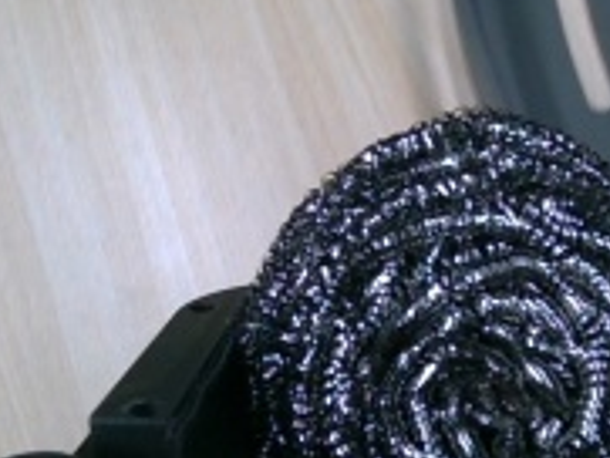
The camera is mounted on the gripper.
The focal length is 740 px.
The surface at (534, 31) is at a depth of 0.189 m.
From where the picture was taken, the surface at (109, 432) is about 0.065 m away.
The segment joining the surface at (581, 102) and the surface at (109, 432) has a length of 0.156 m.
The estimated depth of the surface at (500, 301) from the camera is 0.062 m.
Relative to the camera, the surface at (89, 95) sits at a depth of 0.222 m.
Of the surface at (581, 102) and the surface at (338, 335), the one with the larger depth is the surface at (581, 102).
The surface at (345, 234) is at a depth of 0.068 m.
